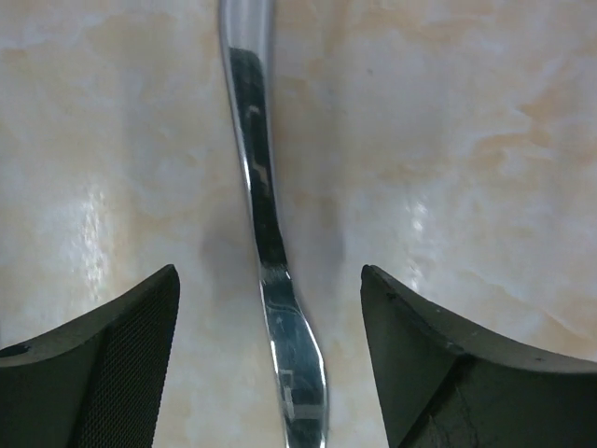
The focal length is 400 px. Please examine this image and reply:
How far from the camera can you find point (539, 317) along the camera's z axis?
0.588 feet

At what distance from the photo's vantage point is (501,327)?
0.588 feet

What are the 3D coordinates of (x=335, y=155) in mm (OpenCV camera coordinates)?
(14, -27, 159)

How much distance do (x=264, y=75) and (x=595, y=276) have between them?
160mm

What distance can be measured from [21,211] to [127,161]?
1.94 inches

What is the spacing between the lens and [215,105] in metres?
0.15

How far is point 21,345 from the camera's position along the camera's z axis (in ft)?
0.25

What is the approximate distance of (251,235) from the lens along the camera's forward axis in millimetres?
164

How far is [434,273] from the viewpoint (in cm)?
17.2

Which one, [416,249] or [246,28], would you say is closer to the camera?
[246,28]

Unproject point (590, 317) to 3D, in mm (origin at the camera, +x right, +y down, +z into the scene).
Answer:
(125, 40, 181)

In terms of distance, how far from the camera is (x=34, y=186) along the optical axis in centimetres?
15.4

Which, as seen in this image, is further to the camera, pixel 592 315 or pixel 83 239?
pixel 592 315

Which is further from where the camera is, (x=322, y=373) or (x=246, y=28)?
(x=322, y=373)

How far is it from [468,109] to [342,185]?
2.19 inches

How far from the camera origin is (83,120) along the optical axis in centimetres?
15.0

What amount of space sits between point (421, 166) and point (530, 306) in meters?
0.08

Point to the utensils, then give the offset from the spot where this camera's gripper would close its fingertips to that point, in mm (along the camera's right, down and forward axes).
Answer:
[268, 233], offset (-2, -15, 14)
